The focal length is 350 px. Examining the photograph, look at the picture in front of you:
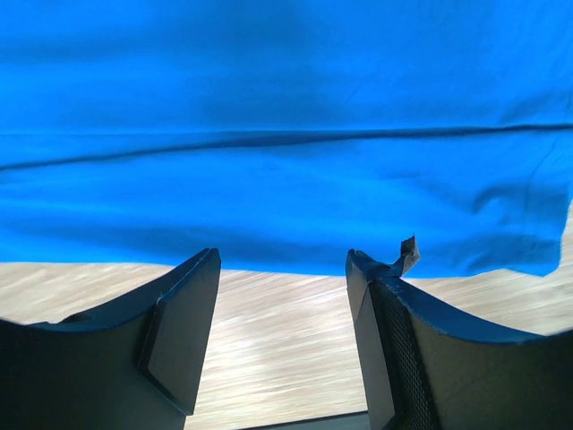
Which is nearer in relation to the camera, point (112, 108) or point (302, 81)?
point (302, 81)

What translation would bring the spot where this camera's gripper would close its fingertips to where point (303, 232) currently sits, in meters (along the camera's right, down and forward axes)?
(0.013, -0.006, 0.081)

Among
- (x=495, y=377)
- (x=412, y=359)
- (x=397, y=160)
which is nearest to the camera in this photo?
(x=495, y=377)

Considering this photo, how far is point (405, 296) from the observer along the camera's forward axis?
0.311 feet

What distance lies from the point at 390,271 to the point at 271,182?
4.36 inches

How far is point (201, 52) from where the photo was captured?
174 mm

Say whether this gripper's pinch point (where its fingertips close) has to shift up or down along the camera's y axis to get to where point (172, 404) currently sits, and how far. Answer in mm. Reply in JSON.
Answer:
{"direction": "down", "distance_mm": 33}

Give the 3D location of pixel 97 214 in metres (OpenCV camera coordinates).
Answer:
(-0.131, 0.000, 0.239)

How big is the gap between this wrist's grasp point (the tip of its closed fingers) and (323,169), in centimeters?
7.3

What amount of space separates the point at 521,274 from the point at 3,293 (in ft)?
1.377

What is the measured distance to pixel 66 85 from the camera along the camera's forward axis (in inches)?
7.57

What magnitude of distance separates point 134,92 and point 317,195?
11.8 cm

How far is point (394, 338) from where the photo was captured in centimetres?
8.7

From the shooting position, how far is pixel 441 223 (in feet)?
0.699

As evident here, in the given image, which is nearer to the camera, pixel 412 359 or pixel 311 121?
pixel 412 359

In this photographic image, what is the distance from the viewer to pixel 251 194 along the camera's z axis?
0.715 feet

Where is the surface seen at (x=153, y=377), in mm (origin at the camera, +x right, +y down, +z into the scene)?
(-31, 37, 79)

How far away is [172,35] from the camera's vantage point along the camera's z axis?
17.1cm

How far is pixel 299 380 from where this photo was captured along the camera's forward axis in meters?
0.337

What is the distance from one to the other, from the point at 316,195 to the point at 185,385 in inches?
5.30

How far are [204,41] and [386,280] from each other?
0.467 feet

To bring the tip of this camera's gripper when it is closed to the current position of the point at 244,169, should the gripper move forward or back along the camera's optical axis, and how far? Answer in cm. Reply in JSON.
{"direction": "forward", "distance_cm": 6.0}

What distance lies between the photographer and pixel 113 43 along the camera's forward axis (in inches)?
6.96

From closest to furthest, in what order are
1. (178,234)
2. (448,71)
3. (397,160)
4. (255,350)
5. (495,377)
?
(495,377), (448,71), (397,160), (178,234), (255,350)

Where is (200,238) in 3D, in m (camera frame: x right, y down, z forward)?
(-0.060, 0.017, 0.242)

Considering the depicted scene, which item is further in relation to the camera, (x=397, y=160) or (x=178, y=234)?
(x=178, y=234)

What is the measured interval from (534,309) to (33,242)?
1.219 feet
